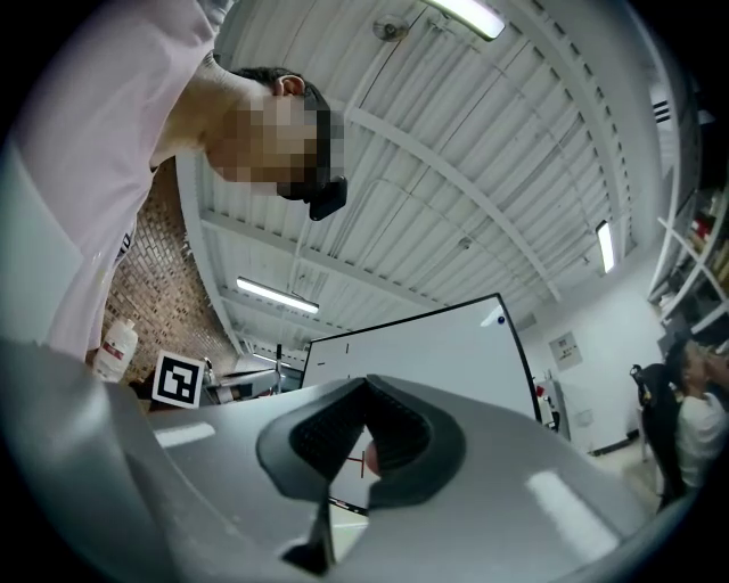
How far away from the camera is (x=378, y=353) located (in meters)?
0.867

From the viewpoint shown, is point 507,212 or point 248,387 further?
point 507,212

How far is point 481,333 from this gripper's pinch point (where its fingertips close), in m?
0.741

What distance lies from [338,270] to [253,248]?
127.3 centimetres

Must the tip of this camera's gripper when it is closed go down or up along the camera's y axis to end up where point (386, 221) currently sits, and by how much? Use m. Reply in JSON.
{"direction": "up", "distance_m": 0.801}

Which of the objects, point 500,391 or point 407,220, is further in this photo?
point 407,220

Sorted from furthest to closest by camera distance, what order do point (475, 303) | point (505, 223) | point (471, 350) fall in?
point (505, 223)
point (475, 303)
point (471, 350)

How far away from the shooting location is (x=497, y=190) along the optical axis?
4.443 feet

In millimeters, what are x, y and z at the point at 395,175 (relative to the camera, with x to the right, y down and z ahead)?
(272, -1058, 1394)

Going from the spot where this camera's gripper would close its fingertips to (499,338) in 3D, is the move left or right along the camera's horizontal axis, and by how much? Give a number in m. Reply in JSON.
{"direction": "right", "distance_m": 0.548}

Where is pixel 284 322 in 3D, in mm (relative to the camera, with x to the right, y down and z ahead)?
(-1715, 663, 3382)

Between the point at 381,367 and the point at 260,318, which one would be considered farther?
the point at 260,318

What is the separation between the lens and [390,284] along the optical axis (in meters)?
2.410

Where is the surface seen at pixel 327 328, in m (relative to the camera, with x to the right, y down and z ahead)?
(-0.821, 0.795, 3.571)

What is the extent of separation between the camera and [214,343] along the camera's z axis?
121.15 inches

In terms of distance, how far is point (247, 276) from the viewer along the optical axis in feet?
8.339

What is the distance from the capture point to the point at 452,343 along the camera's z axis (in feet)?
2.270

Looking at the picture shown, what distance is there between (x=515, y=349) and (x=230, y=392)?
0.845m

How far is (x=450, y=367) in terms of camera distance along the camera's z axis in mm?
638

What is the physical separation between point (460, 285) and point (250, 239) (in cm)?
292.1

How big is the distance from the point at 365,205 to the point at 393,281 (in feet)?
3.822

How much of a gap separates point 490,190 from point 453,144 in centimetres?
61.3

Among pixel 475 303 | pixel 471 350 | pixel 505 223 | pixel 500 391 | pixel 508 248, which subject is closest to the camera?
pixel 500 391

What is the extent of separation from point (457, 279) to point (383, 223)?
1.377 meters

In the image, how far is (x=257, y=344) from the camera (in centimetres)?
491.6

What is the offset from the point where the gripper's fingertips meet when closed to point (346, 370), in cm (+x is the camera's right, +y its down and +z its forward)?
(-10.0, 38.9, 79.9)

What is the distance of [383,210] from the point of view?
166.5 cm
